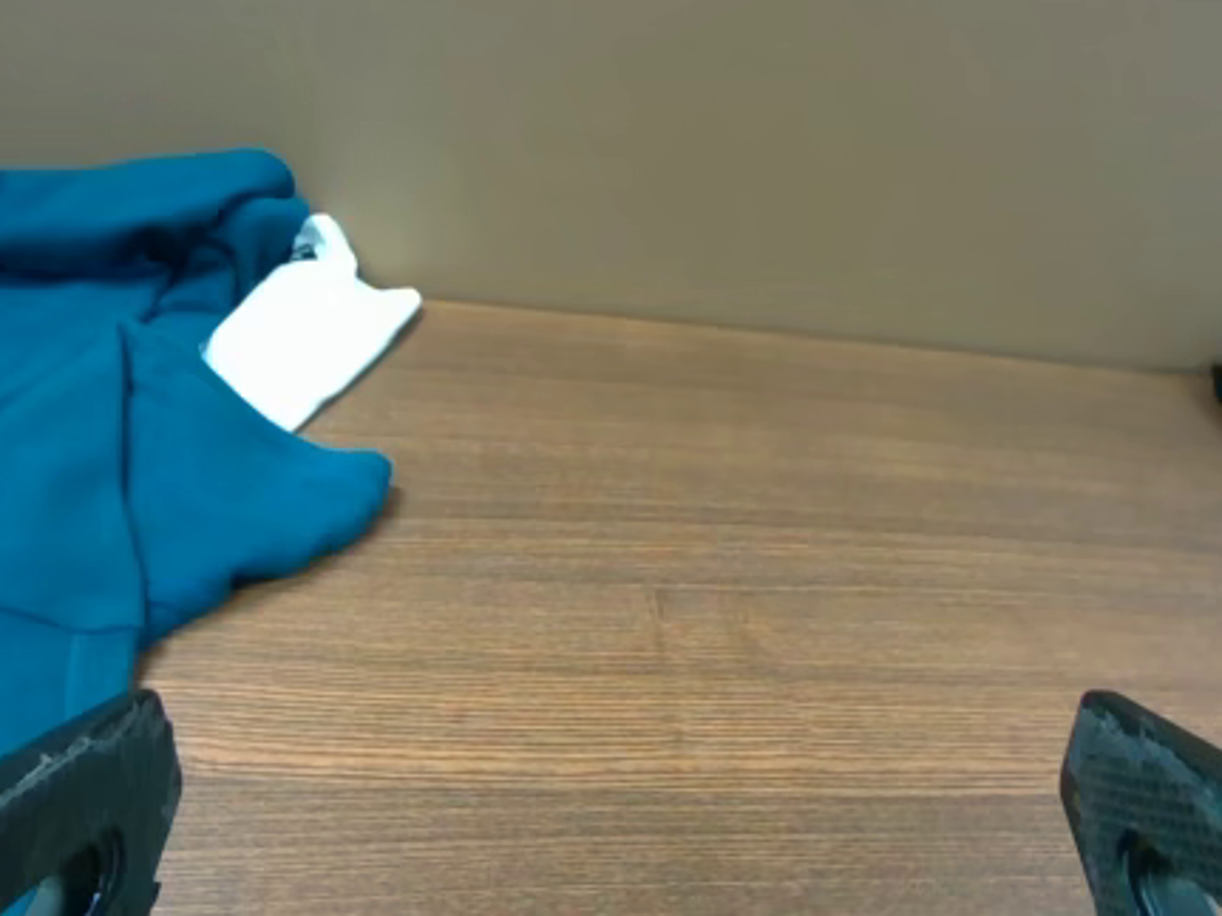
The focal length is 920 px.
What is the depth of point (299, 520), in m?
0.368
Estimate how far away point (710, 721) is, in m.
0.330
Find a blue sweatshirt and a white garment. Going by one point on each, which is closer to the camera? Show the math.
Blue sweatshirt: at (12, 492), depth ≈ 32.3 cm
White garment: at (307, 333), depth ≈ 48.8 cm
Compare the depths: 32.3 < 48.8
Closer: blue sweatshirt
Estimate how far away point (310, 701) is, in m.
0.308
